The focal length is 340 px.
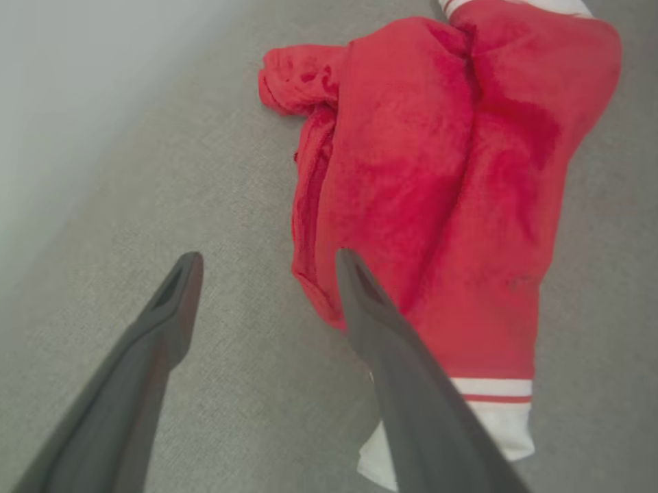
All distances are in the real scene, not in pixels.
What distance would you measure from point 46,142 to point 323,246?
41.0 centimetres

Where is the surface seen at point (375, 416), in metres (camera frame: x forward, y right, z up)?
(0.224, 0.029, -0.110)

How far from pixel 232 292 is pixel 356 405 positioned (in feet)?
0.382

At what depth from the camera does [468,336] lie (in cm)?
20.5

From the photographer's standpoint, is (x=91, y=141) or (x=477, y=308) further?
(x=91, y=141)

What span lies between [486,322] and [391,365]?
0.156m

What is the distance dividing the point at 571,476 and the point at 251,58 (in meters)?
0.413

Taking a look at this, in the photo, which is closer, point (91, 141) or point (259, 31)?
point (259, 31)

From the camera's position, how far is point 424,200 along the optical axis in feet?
0.761

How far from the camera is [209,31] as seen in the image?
482 millimetres

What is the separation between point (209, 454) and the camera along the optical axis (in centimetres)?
22.3

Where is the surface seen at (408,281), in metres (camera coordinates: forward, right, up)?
(0.231, 0.051, -0.022)

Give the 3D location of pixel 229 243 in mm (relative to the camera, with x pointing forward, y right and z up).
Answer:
(261, -80, 3)

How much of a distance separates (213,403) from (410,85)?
260mm

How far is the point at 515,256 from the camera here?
0.215 metres

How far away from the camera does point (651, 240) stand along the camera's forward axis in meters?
0.249

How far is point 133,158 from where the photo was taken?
0.307 m

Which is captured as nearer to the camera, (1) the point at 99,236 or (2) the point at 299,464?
(2) the point at 299,464

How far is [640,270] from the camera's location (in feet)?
0.804

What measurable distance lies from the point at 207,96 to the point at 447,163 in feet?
0.769

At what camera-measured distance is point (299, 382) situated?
23.0 centimetres

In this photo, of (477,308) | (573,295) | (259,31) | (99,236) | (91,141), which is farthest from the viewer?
(91,141)

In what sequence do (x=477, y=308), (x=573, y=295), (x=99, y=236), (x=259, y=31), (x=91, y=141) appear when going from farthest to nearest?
(x=91, y=141)
(x=259, y=31)
(x=99, y=236)
(x=573, y=295)
(x=477, y=308)
